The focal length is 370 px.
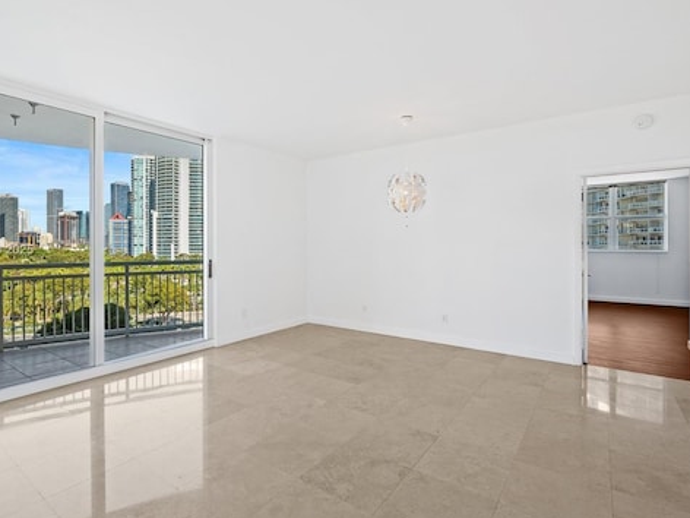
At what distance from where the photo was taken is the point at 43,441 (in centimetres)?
241

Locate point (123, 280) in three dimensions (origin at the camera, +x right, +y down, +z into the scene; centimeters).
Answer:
(-315, 29, 506)

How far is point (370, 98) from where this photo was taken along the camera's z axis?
12.0 ft

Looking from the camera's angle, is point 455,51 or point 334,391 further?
point 334,391

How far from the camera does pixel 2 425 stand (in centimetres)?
261

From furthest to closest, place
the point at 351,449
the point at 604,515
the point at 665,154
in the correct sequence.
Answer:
the point at 665,154 > the point at 351,449 > the point at 604,515

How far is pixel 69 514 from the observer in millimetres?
1771

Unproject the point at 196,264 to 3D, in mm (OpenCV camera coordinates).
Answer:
(-2305, 71, 5590)

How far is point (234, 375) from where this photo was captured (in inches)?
149

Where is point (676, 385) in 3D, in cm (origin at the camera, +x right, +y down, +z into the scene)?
(305, 117, 380)

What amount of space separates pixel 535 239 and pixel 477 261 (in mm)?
699

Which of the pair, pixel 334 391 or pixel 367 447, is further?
pixel 334 391

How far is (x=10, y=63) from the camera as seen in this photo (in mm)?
2657

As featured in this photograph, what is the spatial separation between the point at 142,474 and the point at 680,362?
540cm

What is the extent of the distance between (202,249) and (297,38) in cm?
319

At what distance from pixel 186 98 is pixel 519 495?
398 cm

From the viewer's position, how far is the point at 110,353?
13.9 ft

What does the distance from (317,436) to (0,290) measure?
14.0ft

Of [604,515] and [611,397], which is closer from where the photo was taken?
[604,515]

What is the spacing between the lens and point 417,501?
2015 mm

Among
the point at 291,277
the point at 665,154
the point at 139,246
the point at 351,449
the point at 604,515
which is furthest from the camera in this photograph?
the point at 291,277

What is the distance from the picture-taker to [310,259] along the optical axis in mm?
6398

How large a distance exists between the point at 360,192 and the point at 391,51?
3135 mm
